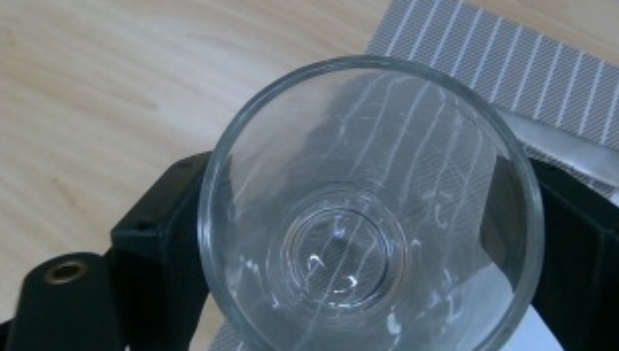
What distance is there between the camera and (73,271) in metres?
0.070

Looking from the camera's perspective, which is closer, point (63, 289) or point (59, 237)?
point (63, 289)

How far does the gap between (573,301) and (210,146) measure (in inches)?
7.34

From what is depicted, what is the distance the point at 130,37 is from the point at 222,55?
0.180ft

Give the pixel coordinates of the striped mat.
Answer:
(535,79)

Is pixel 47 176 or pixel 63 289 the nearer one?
pixel 63 289

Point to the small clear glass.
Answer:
(372, 226)

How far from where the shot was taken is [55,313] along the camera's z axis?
0.061 metres

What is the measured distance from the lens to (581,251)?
74mm

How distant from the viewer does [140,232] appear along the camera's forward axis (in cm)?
7.1

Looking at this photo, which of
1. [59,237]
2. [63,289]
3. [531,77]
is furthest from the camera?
[531,77]

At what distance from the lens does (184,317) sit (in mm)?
80

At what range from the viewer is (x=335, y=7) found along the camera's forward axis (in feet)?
0.844

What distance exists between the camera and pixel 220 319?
207mm

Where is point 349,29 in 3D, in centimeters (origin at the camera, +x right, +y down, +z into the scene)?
(2.4, -8.5, 25.3)

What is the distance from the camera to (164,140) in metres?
0.231

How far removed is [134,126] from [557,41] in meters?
0.246

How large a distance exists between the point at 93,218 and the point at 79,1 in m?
0.132

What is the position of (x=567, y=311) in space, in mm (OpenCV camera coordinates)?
(46, 24, 78)
